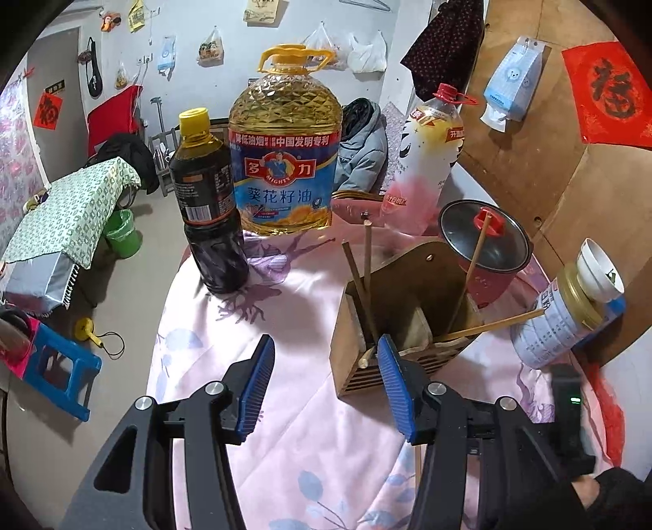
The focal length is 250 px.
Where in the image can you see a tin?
(562, 321)

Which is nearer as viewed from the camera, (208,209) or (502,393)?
(208,209)

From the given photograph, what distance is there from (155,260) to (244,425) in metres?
1.642

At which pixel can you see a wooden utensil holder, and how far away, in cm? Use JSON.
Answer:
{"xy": [407, 309], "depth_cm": 24.9}

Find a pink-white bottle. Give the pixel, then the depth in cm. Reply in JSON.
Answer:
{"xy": [428, 162], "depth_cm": 35.1}

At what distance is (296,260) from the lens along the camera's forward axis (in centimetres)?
41.5

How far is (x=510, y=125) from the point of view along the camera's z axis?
0.584m

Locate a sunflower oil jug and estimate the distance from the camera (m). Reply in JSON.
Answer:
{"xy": [285, 162], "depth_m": 0.307}

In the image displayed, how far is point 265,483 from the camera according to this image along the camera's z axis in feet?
0.699

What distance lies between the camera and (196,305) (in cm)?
34.7

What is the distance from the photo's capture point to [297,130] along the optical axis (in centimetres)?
27.8

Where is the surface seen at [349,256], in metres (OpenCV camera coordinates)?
(0.017, -0.017, 0.200)

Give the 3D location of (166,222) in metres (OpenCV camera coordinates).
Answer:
(-1.179, -0.401, 1.529)

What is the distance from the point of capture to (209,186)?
237mm

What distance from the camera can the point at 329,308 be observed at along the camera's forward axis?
1.220 feet

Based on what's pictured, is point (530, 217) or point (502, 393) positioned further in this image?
point (530, 217)

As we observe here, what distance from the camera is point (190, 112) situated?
190mm

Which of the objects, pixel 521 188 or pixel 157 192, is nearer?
pixel 521 188

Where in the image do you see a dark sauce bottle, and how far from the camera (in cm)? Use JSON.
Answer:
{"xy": [212, 203], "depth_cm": 25.4}

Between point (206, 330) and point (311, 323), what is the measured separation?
0.155 meters

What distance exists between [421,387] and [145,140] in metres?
2.875

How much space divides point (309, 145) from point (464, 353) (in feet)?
1.275
